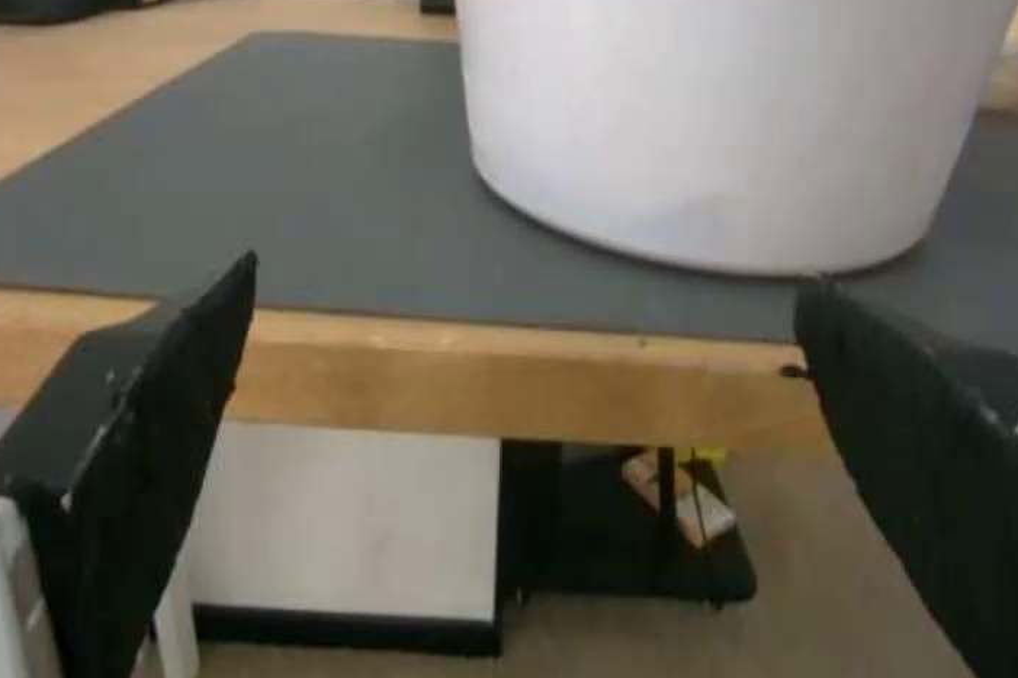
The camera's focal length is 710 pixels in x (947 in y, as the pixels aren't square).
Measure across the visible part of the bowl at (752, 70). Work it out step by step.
Physical size ≈ 17.9 cm
Opposite edges: (461, 57), (989, 82)
Size in pixels = sqrt((989 - 461)^2 + (82 - 57)^2) = 529 px
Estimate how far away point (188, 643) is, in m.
1.06
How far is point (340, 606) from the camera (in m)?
1.11
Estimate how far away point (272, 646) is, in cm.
111.7
